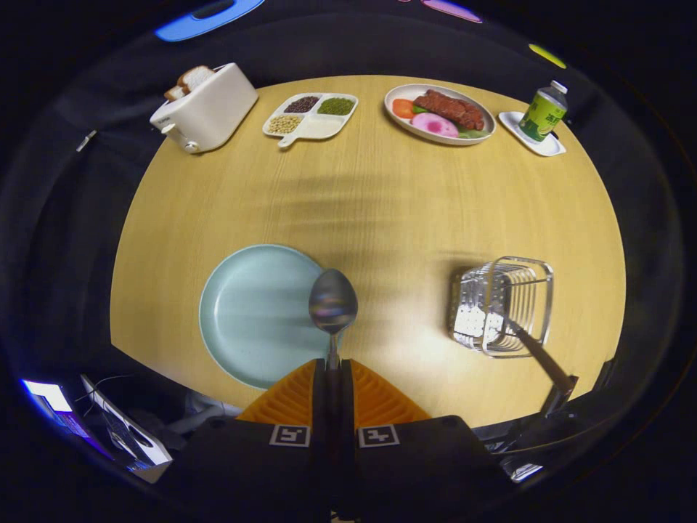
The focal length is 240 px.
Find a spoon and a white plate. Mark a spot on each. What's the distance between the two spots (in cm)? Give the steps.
Spoon: at (340, 307), depth: about 15.7 cm
White plate: at (320, 126), depth: about 35.1 cm
Gap in the image plane: about 32.8 cm
Depth gap = 35.1 - 15.7 = 19.4 cm
Straight-line distance = sqrt(gap in the image plane^2 + depth gap^2) = sqrt(32.8^2 + 19.4^2) = 38.1 cm
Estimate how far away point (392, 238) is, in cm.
30.1
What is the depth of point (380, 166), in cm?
32.7
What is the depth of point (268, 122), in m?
0.37
